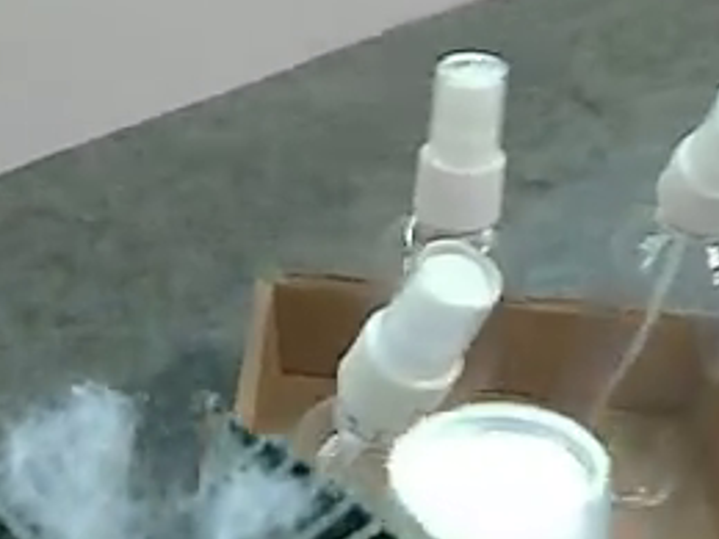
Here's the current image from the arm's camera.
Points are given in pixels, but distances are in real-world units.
> How far off is the spot at pixel <23, 56> from the spot at pixel <250, 100>? A rough figure will do.
12cm
> How far does the camera sit from the spot at pixel <250, 100>? A rough figure will do.
56cm
> How far apart are the spot at pixel <388, 532> and the spot at pixel <114, 286> in real space, point to point? A rough figure will do.
36cm
> is the camera less than 20cm away from the spot at pixel <114, 286>
No
> How much distance separates the camera from the spot at pixel <23, 56>? A rough figure will do.
48cm
> How far is the spot at pixel <316, 73> from me, looking through this camera? A rough figure will do.
58cm
> From where the camera stands, is the spot at pixel <291, 208> or the spot at pixel <388, 532> closer?
The spot at pixel <388, 532>
> Find the depth of the spot at pixel <9, 322>. A rough figure will do.
44cm
